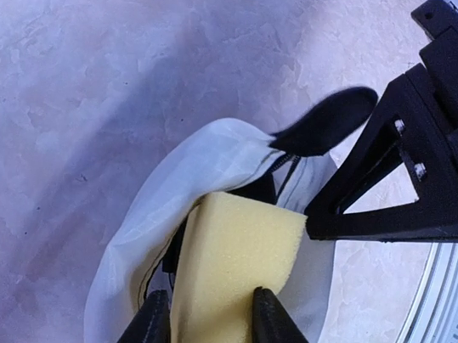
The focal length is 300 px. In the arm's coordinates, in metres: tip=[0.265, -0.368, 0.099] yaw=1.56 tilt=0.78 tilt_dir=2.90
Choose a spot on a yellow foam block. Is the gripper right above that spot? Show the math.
Yellow foam block: pixel (240, 240)
Going straight down, the gripper lands at: (210, 302)
Gap right in the image ~ 0.008 m
Gap up in the image ~ 0.022 m
Image right, in the arm's axes = (cos(yaw), sin(yaw)) = (cos(1.56), sin(1.56)) = (0.011, 1.000)
Image up, in the arm's axes = (-sin(yaw), cos(yaw)) = (-1.000, 0.011)
Move = gap right * image right + gap up * image up = 0.008 * (0.011, 1.000) + 0.022 * (-1.000, 0.011) = (-0.022, 0.008) m
Goal = tip + move = (0.265, -0.368) + (-0.022, 0.008) = (0.243, -0.360) m
Distance to move = sqrt((-0.022)**2 + 0.008**2) = 0.023 m
Lined up (within 0.02 m)? 0.023 >= 0.02, so no
